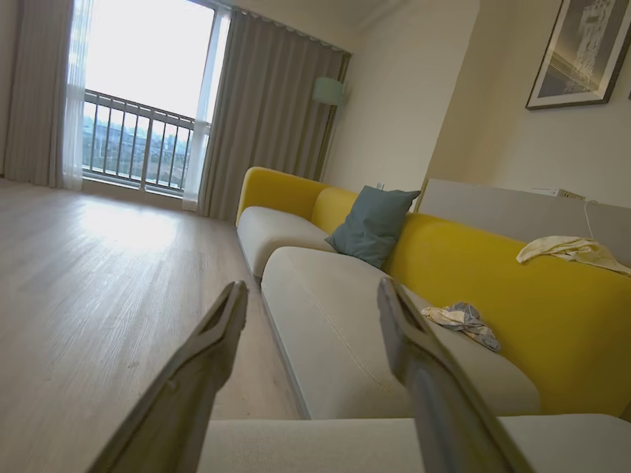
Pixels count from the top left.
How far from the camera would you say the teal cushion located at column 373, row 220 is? 1.637 meters
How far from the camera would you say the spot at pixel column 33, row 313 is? 1.113 meters
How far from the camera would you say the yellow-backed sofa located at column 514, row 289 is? 1.004 meters
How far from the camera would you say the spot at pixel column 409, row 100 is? 2.337 meters
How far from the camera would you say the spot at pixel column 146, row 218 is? 2.660 meters
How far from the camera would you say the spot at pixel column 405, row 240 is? 1.524 meters
